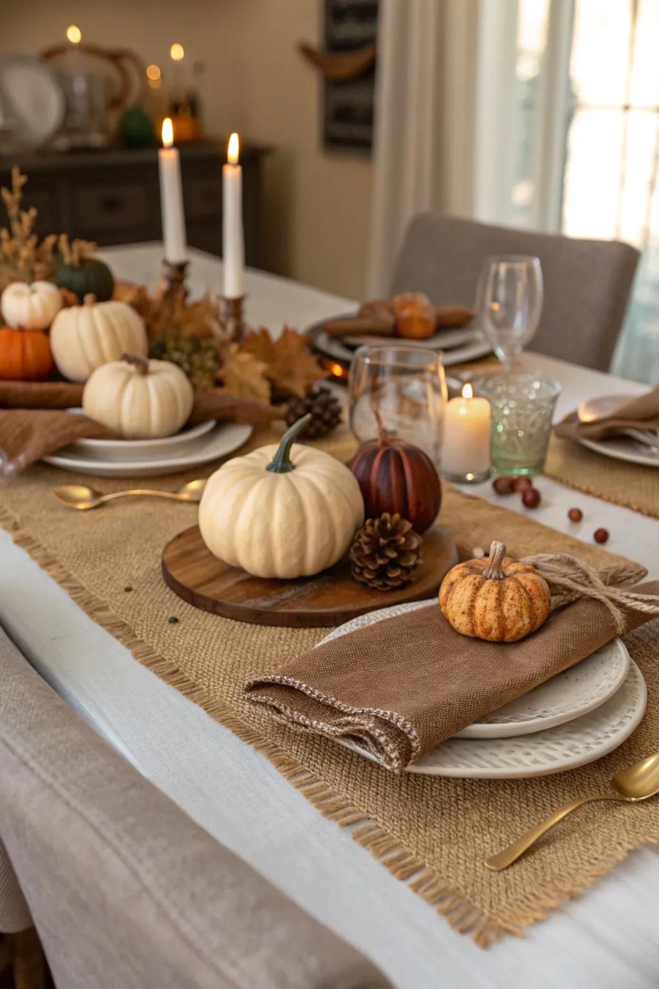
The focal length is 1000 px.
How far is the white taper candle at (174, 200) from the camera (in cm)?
142.4
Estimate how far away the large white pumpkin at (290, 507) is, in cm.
82.9
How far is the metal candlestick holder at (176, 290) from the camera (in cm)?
142.3
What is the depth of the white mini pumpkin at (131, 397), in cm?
112.0
